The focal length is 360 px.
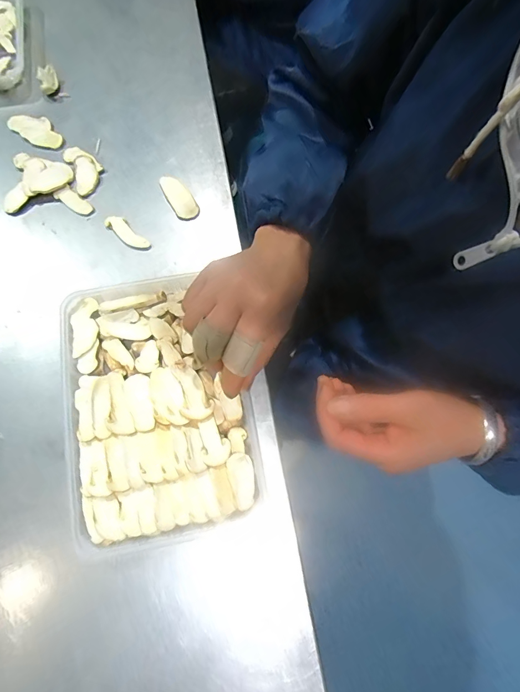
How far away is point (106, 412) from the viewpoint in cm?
30.6

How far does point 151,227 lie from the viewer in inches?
15.19

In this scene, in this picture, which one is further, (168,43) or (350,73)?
(168,43)

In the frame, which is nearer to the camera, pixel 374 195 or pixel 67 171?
pixel 374 195

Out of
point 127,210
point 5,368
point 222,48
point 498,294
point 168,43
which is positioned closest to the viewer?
point 498,294

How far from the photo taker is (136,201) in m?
0.399

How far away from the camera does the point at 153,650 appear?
0.950 feet

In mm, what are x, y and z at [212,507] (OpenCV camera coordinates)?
(-38, 131, 290)

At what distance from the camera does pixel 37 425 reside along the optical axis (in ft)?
1.078

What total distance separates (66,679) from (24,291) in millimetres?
344

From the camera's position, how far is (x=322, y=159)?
311mm

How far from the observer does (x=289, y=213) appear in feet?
0.990

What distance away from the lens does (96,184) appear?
39.9 centimetres

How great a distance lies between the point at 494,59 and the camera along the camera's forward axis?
0.585ft

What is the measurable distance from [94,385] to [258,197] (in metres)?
0.220

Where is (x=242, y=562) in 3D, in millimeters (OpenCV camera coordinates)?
(-15, 187, 311)

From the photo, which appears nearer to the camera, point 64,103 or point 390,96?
point 390,96

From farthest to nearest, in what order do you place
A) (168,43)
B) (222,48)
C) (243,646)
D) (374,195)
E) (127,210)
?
(222,48) → (168,43) → (127,210) → (243,646) → (374,195)

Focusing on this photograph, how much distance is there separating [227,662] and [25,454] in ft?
0.804

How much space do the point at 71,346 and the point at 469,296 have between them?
32.2 centimetres

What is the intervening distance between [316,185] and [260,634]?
1.234 ft

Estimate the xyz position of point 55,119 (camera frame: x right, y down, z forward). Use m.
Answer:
(-0.240, -0.267, 0.422)

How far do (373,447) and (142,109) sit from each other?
448 mm
